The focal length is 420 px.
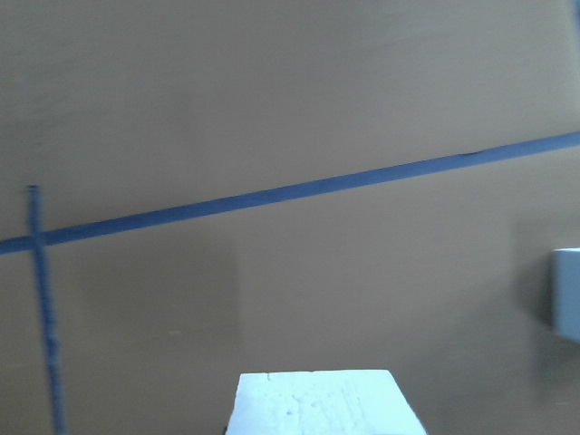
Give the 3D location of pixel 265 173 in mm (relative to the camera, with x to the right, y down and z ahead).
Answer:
(-16, -31, 284)

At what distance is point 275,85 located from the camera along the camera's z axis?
0.29 metres

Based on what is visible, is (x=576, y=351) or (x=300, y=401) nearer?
(x=300, y=401)

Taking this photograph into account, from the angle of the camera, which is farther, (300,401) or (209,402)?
(209,402)

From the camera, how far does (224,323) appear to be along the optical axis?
280 millimetres

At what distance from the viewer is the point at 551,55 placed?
0.964ft

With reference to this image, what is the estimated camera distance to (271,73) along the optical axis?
28.6 centimetres

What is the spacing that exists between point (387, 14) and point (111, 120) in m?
0.20

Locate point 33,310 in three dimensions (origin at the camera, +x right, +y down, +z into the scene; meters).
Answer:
(-0.169, 0.059, 0.275)

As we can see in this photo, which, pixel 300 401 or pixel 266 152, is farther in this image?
pixel 266 152

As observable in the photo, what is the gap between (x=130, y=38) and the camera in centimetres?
28.4

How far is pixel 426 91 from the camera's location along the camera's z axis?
0.29 meters

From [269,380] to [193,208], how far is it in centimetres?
17.0

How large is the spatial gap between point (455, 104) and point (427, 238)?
9.5cm

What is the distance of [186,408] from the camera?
0.28 metres

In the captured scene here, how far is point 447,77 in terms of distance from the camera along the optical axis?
0.29 m

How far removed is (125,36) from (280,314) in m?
0.21

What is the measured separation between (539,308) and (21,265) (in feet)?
1.14

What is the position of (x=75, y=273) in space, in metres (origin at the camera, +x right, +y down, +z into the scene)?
(-0.141, 0.035, 0.277)

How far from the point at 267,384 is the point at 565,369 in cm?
25.6

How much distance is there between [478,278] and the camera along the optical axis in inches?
11.29
